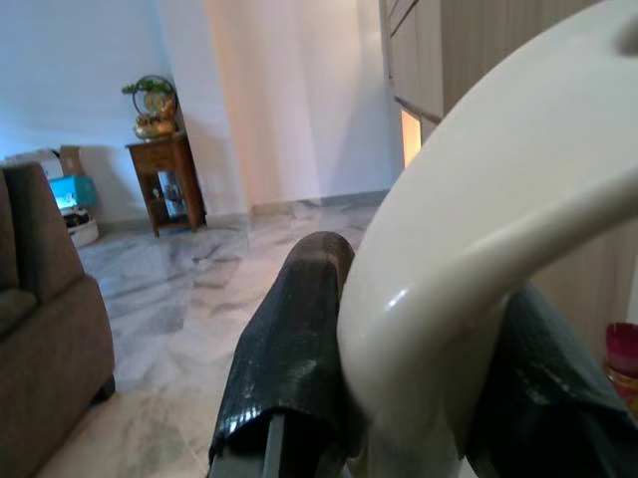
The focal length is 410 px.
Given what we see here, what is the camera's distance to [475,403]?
0.06m

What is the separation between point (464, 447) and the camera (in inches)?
2.63

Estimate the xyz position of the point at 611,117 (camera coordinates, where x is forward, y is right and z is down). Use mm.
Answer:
(51, 37, -15)

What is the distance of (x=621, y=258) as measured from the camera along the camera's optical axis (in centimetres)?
98.6

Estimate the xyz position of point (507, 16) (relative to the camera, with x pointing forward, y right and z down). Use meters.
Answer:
(0.853, 0.399, -0.460)

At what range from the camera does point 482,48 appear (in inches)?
34.80

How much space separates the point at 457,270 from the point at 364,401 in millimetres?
24

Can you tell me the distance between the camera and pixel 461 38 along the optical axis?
0.87 metres

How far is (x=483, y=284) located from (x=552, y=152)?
0.067 ft

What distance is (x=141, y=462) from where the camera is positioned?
1.14m

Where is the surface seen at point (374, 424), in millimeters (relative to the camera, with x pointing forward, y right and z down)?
(61, 8, 29)

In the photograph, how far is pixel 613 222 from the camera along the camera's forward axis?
5.1cm

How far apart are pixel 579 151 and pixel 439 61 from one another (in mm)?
967

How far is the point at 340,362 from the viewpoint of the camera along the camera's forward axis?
0.06m

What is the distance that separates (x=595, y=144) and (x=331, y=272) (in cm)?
4.2

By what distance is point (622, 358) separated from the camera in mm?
893
